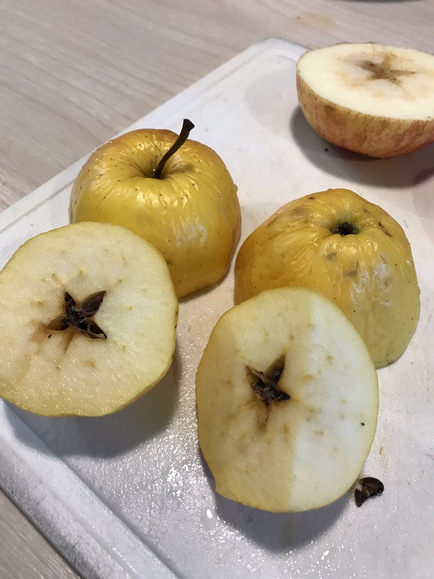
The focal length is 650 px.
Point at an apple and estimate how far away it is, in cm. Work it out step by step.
Position in the image: (286, 402)
Edge pixels: (284, 511), (288, 287)
Apparent span = sqrt((288 - 284)**2 + (511 - 287)**2) = 224 px
Actual span ~ 7.0 cm
Distance from the camera = focal length * actual span / apparent span = 650 * 7.0 / 224 = 20.3 cm
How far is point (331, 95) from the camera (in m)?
0.300
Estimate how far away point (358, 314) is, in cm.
22.4
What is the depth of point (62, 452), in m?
0.227
